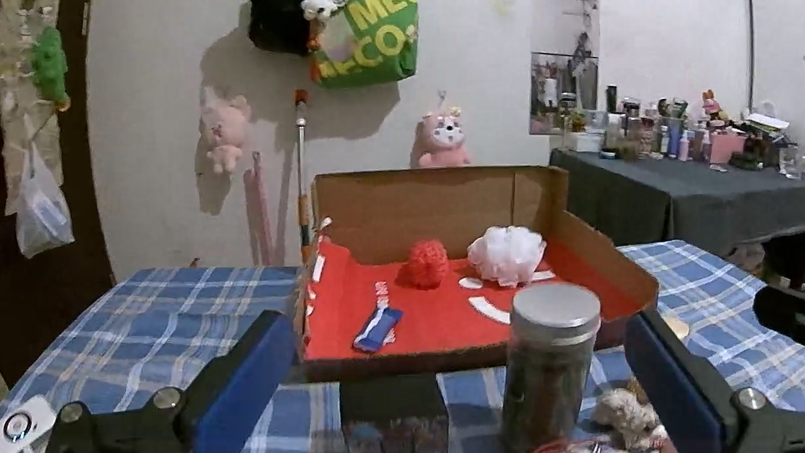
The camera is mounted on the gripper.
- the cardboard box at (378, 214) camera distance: 56.0 cm
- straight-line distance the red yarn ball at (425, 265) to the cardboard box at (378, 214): 11.3 cm
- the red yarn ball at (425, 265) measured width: 5.2 cm
